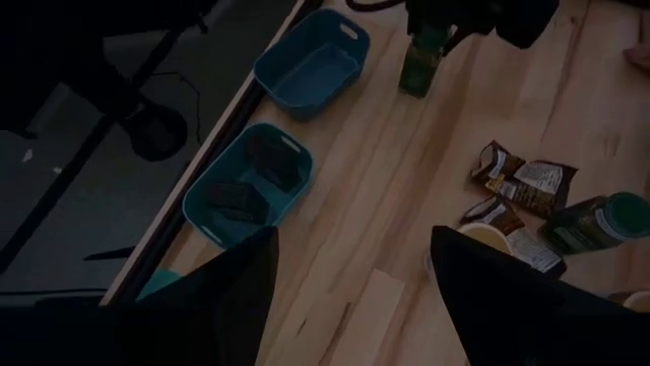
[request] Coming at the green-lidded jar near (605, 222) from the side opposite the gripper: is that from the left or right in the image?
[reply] right
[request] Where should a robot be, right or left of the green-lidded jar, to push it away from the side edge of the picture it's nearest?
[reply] right
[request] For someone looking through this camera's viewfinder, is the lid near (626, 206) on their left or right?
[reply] right
